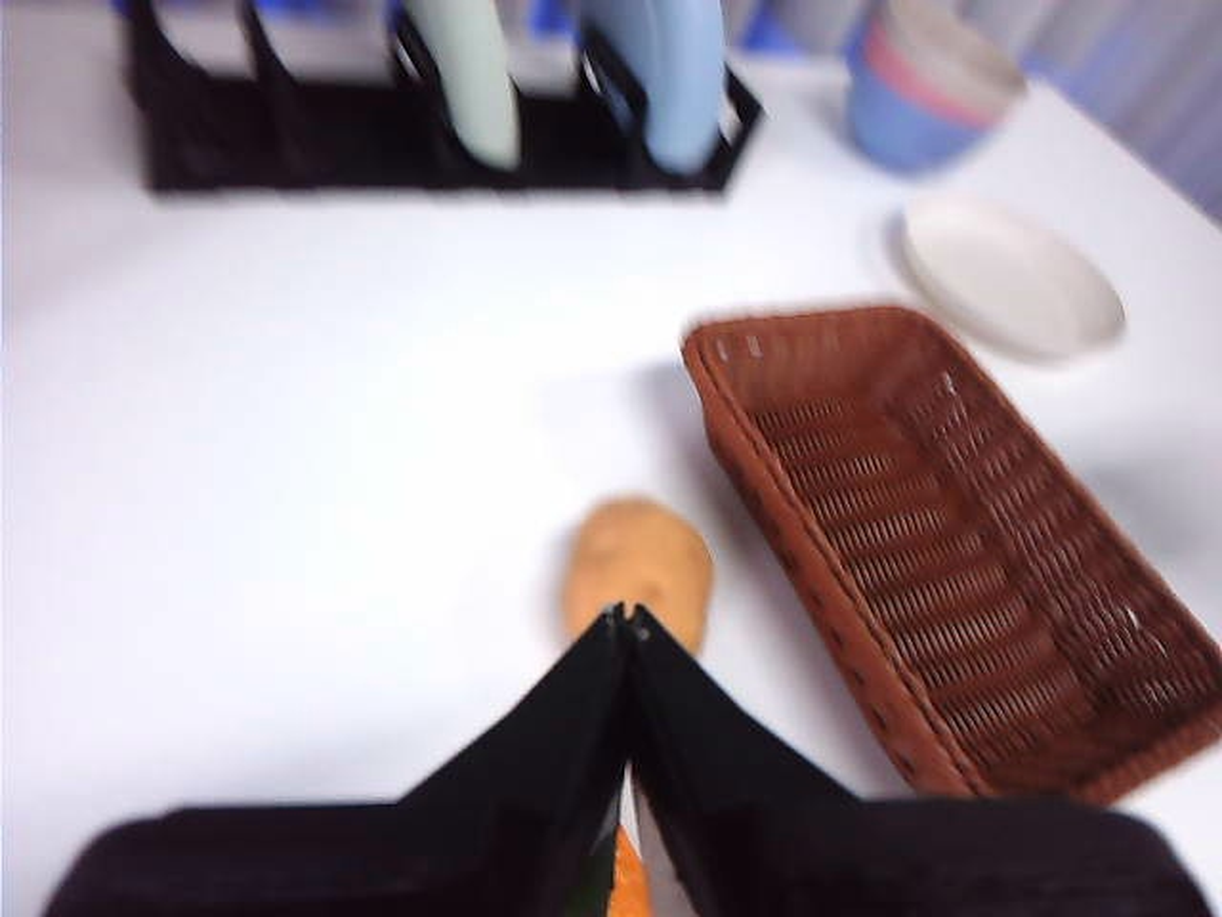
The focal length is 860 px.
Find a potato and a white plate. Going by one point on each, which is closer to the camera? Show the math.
Potato: at (640, 562), depth ≈ 35.3 cm
White plate: at (1009, 277), depth ≈ 72.2 cm
Comparison: 35.3 < 72.2
Answer: potato
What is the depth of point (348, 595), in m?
0.380
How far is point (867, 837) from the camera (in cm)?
5.4
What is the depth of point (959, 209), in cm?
74.9
